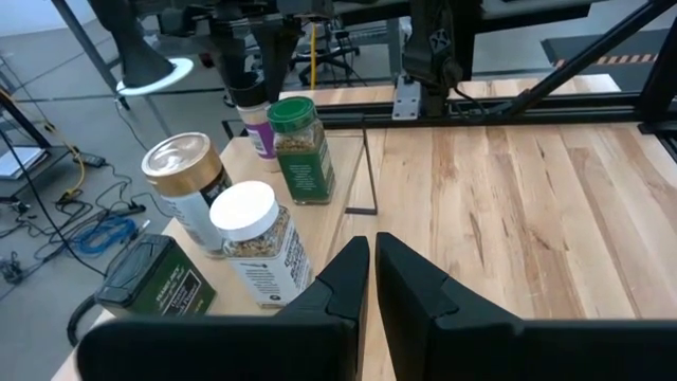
Input: To get the green-lidded jar located at column 302, row 148 sharp after focusing on the white-lidded jar located at column 252, row 221, would the focus have to move farther out? Return JSON.
Output: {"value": "yes"}
Input: If this image is rotated 90 degrees clockwise, would the green-lidded jar located at column 302, row 148 end up below or above the gripper? Return JSON.
Output: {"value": "above"}
Input: Turning the photo 90 degrees so its left edge becomes the bottom, would the green lid be above or below the gripper? Return JSON.
Output: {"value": "below"}
